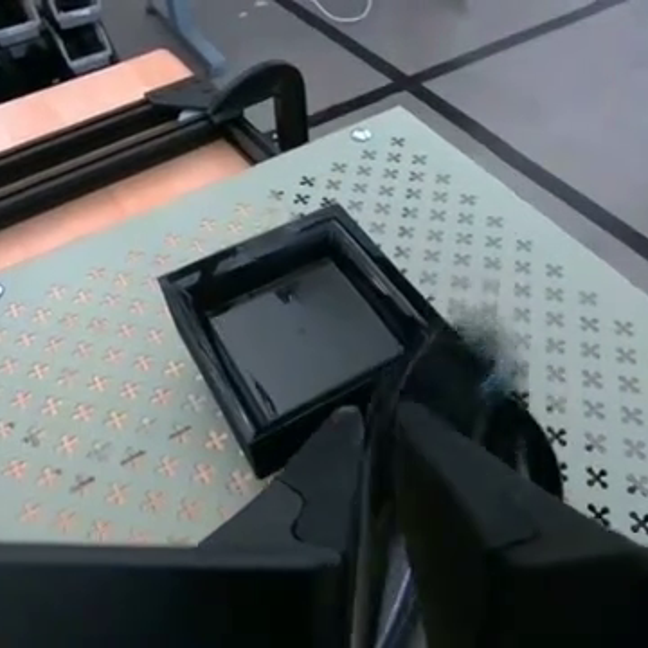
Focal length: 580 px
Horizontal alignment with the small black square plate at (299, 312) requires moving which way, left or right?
left
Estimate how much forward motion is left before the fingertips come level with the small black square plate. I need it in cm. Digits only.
6.5
